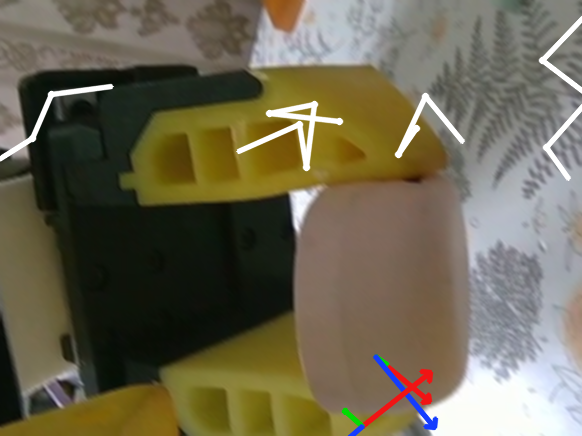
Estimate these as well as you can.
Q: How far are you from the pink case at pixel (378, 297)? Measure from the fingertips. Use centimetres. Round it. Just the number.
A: 2
